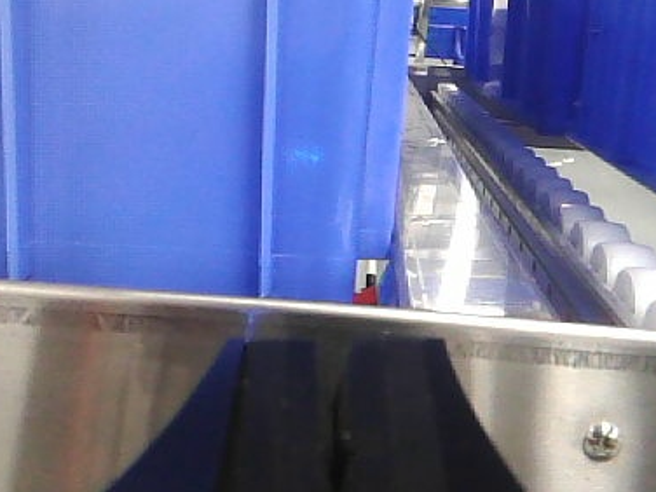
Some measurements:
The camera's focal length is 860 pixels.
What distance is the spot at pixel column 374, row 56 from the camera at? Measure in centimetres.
23.5 cm
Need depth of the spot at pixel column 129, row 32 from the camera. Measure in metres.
0.205 m
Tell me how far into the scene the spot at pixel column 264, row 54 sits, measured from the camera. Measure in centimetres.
20.9 cm
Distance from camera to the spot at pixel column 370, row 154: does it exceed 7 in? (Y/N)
Y
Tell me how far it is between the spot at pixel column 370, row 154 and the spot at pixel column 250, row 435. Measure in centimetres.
16.0 cm
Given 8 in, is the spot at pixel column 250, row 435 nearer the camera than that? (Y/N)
Y
